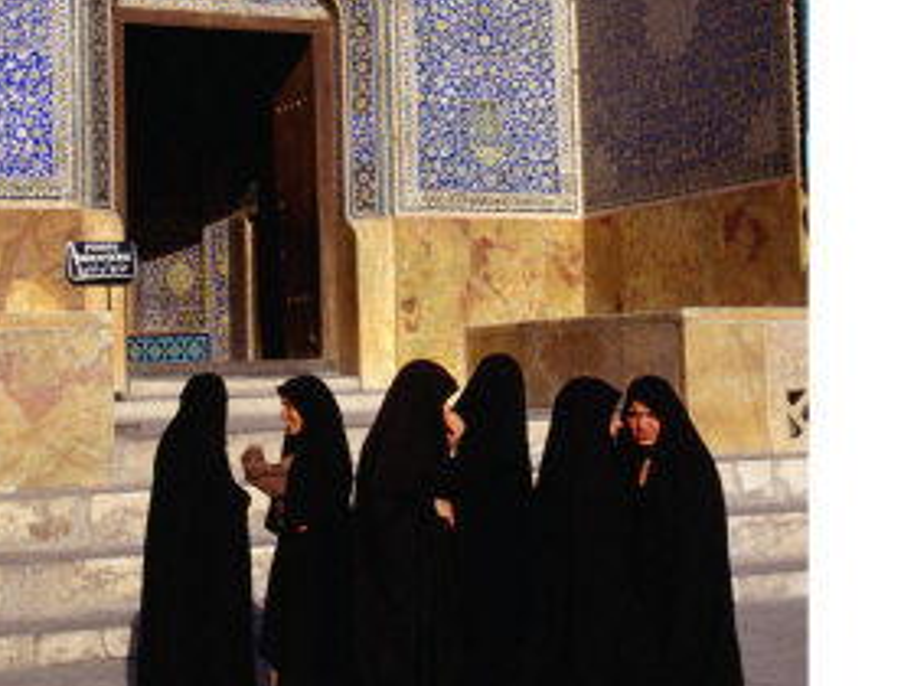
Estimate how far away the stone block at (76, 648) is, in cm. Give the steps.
Edges: (31, 649), (120, 642)
Physical span ~ 27.6 cm
Span in the image = sqrt((120 - 31)**2 + (649 - 642)**2) = 89 px
Focal length ~ 1610 px
Depth = focal length * physical span / span in the image = 1610 * 27.6 / 89 = 499.3 cm
